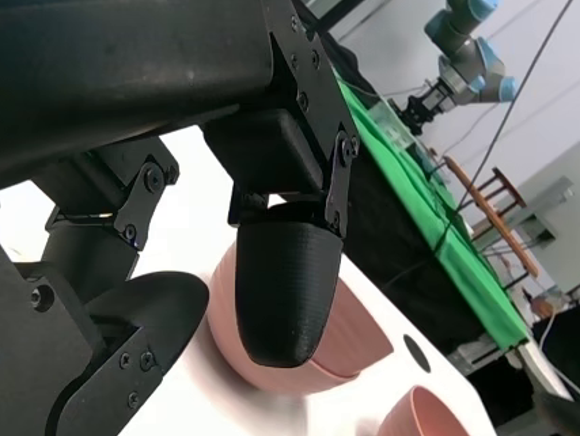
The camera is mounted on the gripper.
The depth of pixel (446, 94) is 1.435 m.
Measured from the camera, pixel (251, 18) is 0.094 m away.
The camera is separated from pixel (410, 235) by 1.078 m.
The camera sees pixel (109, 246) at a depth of 0.141 m.
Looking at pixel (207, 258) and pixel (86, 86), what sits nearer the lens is pixel (86, 86).
